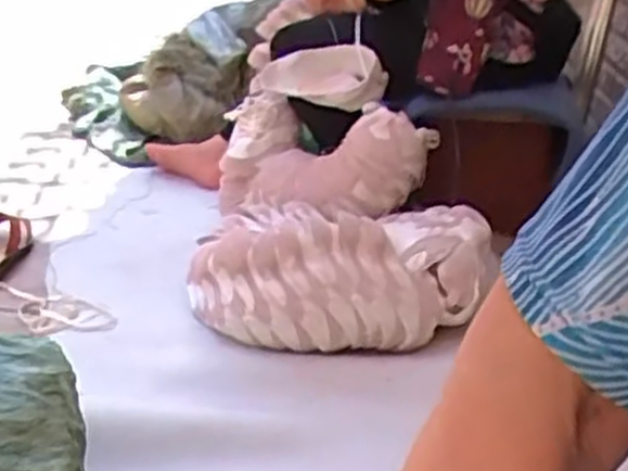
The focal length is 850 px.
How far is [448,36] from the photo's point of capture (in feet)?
5.159

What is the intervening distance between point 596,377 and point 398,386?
3.185 ft

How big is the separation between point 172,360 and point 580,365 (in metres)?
1.050

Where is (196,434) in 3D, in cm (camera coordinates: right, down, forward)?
(-15.0, 25.5, 109.1)

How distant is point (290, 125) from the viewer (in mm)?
1783

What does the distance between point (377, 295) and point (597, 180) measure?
1003mm

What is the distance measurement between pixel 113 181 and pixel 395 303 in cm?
93.0

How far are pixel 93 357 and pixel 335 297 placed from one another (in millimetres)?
366

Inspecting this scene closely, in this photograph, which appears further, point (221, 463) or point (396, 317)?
point (396, 317)

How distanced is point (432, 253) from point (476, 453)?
107.5 cm

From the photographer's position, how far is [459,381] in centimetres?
27.6

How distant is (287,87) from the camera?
1605mm

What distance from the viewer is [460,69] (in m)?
1.594

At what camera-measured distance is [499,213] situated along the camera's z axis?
1.684 metres

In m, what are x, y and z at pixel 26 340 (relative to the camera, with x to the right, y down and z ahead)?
(-0.222, 0.081, 0.651)

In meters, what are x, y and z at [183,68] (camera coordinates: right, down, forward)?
(-0.342, -0.438, 2.235)

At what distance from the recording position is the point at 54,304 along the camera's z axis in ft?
4.596

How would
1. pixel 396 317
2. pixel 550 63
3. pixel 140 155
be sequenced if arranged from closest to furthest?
pixel 396 317, pixel 550 63, pixel 140 155

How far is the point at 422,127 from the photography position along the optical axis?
60.83 inches

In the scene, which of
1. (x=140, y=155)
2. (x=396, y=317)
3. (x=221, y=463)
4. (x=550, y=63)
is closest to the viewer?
(x=221, y=463)

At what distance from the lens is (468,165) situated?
1.633 m

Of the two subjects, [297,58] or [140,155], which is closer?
[297,58]
